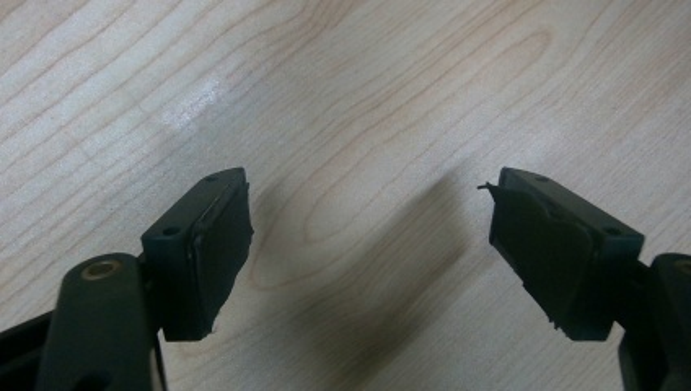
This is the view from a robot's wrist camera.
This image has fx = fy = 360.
depth to the surface at (56, 289): 0.11m
depth reading for the surface at (38, 116): 0.11m
farther from camera (the surface at (646, 284) vs the surface at (85, 93)): the surface at (85, 93)
